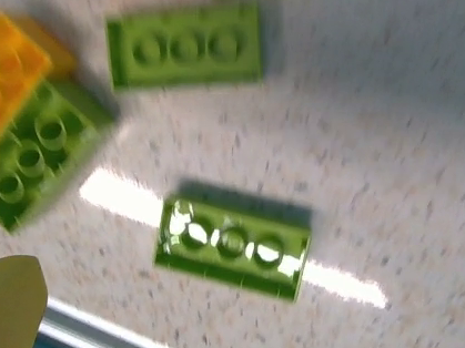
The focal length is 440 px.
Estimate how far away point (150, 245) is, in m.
0.202
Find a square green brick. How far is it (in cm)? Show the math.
Pixel: (56, 131)
Endpoints: (7, 130), (70, 178)
Size in the image = √((70 − 7)² + (178 − 130)²) = 79 px
Physical size ≈ 3.3 cm
Depth = focal length × physical size ÷ size in the image = 440 × 3.3 ÷ 79 = 18.4 cm
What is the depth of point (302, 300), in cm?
19.4
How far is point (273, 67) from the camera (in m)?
0.185
